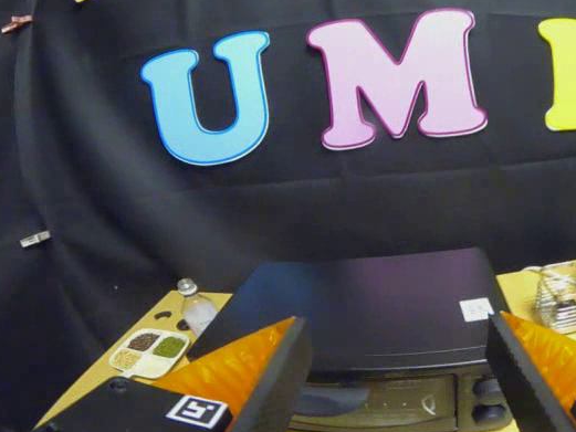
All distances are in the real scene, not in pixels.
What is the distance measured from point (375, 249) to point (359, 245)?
0.036m

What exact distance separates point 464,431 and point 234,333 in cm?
27.1

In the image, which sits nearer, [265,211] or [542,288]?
[542,288]

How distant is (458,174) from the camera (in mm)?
695

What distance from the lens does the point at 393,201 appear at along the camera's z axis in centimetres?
75.3

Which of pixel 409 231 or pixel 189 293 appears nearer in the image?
pixel 189 293

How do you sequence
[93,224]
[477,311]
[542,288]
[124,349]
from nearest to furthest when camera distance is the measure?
[477,311] < [542,288] < [124,349] < [93,224]

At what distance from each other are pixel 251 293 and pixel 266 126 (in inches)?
18.29

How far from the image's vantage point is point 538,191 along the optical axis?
2.183ft

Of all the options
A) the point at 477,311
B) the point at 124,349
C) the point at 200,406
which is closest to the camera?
the point at 200,406

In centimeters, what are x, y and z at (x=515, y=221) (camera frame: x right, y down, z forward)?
(50.7, 2.6, 70.2)

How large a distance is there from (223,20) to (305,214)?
0.542 metres

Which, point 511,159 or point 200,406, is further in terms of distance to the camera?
point 511,159

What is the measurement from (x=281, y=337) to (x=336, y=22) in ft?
2.405

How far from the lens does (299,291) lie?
1.362 ft

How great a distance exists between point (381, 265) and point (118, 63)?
84.3cm

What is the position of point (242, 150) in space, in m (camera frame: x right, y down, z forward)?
(-0.106, -0.162, 0.797)

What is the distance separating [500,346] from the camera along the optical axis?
0.110 m

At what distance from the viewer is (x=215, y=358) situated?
122mm

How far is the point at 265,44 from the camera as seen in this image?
704 mm

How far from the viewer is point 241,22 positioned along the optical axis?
2.291ft

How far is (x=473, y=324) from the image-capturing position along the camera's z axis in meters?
0.273

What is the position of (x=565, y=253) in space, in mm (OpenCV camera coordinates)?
(665, 130, 697)
